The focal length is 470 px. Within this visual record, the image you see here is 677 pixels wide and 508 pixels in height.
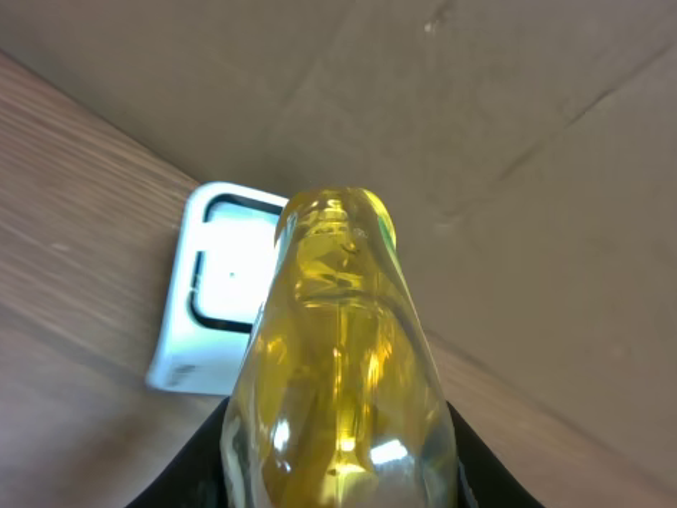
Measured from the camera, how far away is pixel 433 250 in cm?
37.3

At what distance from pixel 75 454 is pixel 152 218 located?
6.56 inches

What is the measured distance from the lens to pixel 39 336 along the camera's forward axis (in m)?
0.283

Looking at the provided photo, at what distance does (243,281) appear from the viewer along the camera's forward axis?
0.285 metres

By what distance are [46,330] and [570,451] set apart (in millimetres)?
458

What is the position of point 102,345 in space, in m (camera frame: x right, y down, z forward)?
(-0.149, 0.058, 0.297)

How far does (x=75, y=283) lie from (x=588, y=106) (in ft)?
1.088

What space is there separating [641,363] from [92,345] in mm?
419

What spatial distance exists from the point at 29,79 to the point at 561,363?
504 mm

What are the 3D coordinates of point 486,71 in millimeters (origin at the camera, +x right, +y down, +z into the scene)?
(84, -103, 260)

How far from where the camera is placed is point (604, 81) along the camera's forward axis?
0.241m

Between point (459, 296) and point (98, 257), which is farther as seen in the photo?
point (459, 296)

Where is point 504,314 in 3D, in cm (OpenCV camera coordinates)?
(14.4, 5.3, 39.8)

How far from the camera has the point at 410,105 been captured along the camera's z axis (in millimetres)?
291

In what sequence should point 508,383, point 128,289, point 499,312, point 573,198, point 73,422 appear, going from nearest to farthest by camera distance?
1. point 73,422
2. point 573,198
3. point 128,289
4. point 499,312
5. point 508,383

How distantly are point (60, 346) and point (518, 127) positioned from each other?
30.7cm

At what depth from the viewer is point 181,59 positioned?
33.0 centimetres

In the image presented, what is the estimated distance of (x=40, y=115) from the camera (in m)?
0.353

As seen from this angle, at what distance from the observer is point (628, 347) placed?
1.219 ft

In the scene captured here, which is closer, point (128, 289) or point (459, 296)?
point (128, 289)

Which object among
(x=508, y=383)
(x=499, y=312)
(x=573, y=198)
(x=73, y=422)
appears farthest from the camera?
(x=508, y=383)

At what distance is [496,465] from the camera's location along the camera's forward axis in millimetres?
66
